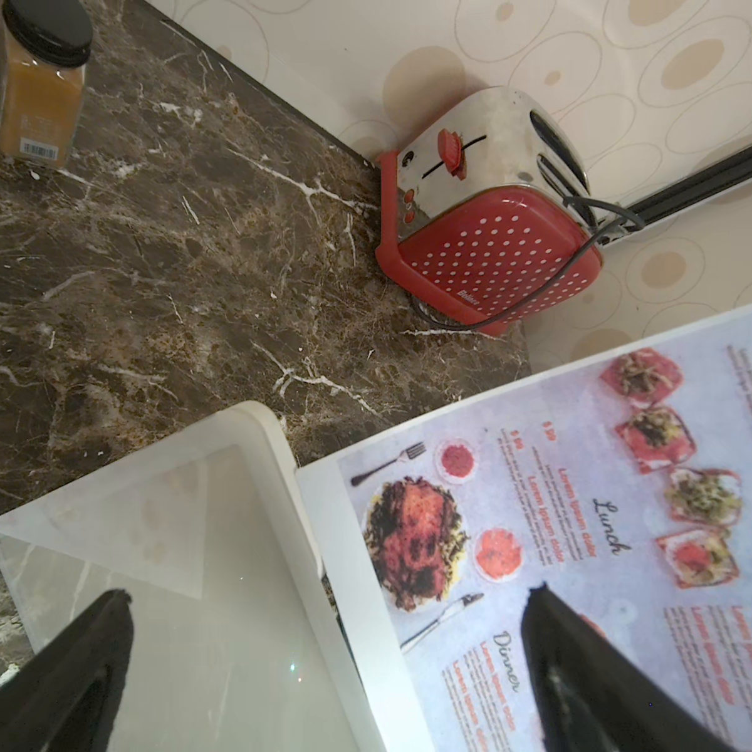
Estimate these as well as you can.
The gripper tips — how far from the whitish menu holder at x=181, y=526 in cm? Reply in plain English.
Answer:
The whitish menu holder lies roughly 7.9 cm from the fingertips.
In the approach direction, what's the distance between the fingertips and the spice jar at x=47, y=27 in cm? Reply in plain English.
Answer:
In the pointing direction, the distance still to close between the jaws and the spice jar is 22.5 cm.
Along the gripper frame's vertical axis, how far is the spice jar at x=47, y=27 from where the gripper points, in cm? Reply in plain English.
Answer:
The up/down move of the end effector in its own frame that lines it up with the spice jar at x=47, y=27 is 14.4 cm up.
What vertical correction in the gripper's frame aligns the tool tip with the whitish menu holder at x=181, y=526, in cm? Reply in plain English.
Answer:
The up/down move of the end effector in its own frame that lines it up with the whitish menu holder at x=181, y=526 is 2.7 cm down.
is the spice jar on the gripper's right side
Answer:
No
